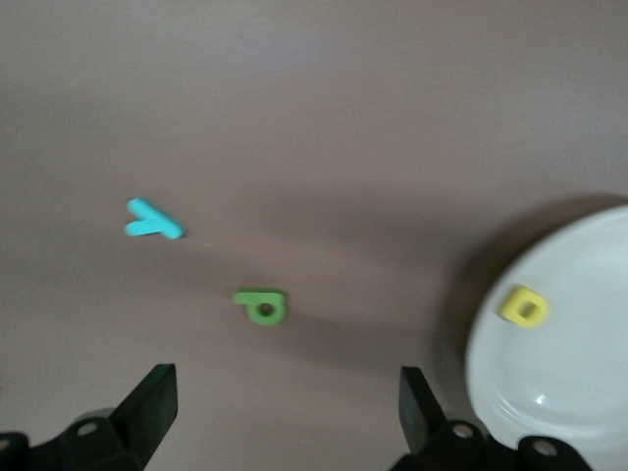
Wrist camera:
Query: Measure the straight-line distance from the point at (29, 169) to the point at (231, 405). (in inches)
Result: 8 in
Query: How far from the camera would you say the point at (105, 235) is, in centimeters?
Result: 25 cm
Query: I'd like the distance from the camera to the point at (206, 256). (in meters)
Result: 0.25 m
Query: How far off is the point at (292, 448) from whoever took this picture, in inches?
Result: 12 in
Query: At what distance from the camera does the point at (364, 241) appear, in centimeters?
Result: 24 cm
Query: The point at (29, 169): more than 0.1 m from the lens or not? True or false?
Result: True
